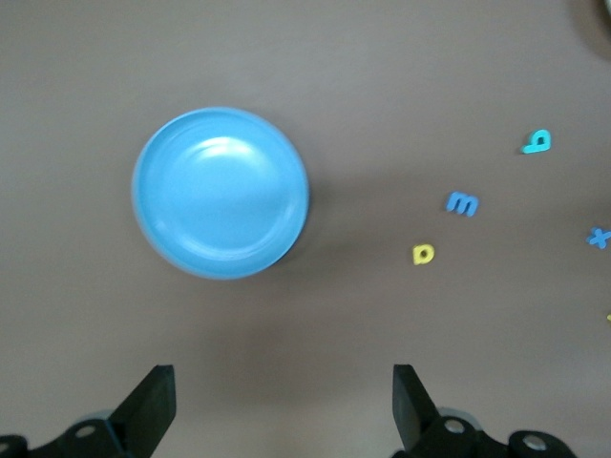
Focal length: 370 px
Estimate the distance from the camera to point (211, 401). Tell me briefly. Looks like 520 mm.
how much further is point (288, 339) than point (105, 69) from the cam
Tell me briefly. About 95 mm.
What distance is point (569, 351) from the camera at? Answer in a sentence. I'd estimate 523 mm.
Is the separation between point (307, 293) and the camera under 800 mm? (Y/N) Y.
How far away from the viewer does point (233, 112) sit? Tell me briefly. Roughly 397 mm.
